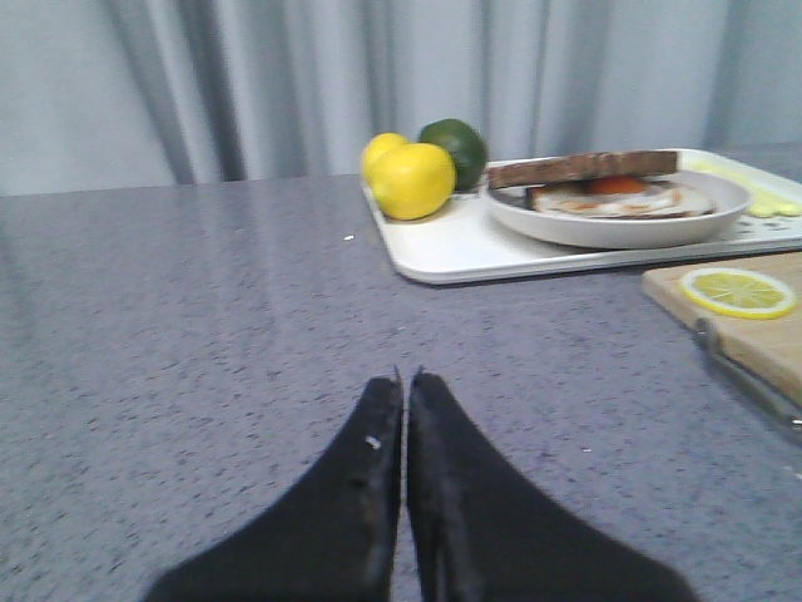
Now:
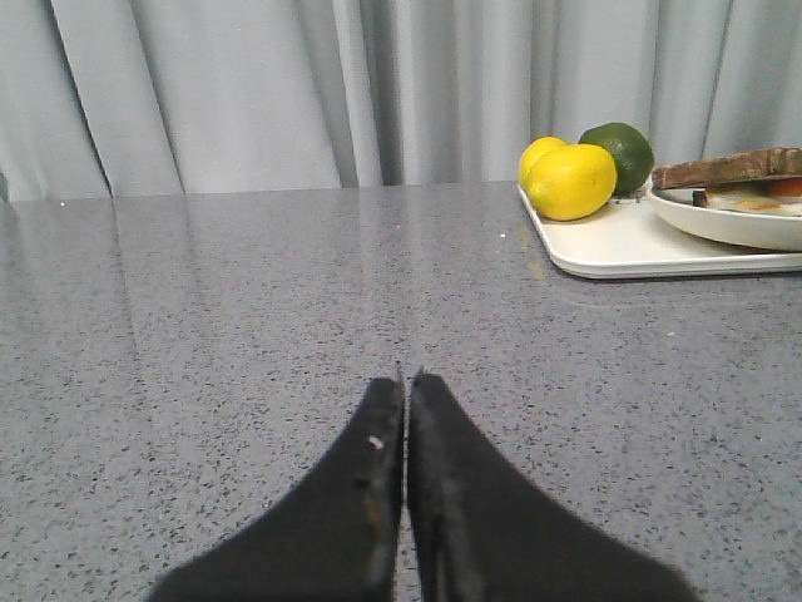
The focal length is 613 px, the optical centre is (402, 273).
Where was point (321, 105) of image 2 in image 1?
[145, 95]
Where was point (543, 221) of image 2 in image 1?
[387, 221]
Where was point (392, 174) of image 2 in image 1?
[233, 168]
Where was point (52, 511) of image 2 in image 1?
out of view
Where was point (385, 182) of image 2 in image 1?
[225, 177]
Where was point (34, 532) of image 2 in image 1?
out of view
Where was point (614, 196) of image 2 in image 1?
[455, 191]
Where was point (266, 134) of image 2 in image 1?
[81, 127]
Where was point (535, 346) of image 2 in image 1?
[381, 365]
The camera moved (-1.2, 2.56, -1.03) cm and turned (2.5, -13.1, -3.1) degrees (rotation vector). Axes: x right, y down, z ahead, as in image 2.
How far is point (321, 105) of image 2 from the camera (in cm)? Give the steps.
Match in image 1: (145, 95)
Lens distortion: small
Without the rotation = (145, 95) rotated by (-2.5, 13.1, 3.1) degrees = (308, 125)
Parallax in y = 125 - 105 = 20 px
Pixels from centre = 125 - 273 = -148 px
Depth = (focal length × move down - pixels from centre × move ahead) / parallax = (613 × 2.56 - (-148) × (-1.03)) / 20 = (1569.28 - 152.44) / 20 = 1416.84 / 20 = 70.8 cm
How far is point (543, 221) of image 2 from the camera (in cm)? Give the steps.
Match in image 1: (387, 221)
Lens distortion: small
Without the rotation = (387, 221) rotated by (-2.5, 13.1, 3.1) degrees = (531, 250)
Parallax in y = 250 - 221 = 29 px
Pixels from centre = 250 - 273 = -23 px
Depth = (focal length × move down - pixels from centre × move ahead) / parallax = (613 × 2.56 - (-23) × (-1.03)) / 29 = (1569.28 - 23.69) / 29 = 1545.59 / 29 = 53.3 cm
